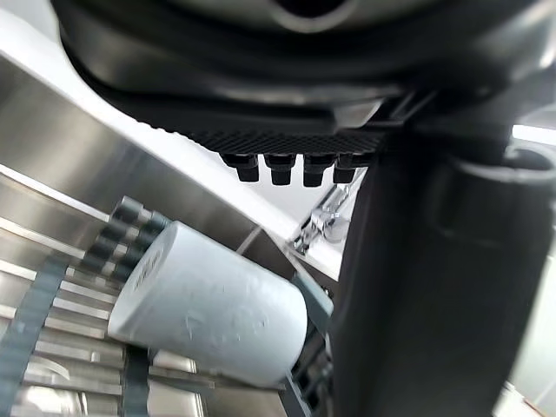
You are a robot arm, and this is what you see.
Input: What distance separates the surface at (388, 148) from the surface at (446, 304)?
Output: approx. 3.6cm
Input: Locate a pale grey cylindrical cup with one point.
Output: (213, 316)
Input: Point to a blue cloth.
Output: not visible
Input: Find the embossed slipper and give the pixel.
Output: no embossed slipper in this image
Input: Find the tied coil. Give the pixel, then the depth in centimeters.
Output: not in this picture
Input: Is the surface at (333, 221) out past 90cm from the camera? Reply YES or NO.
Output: NO
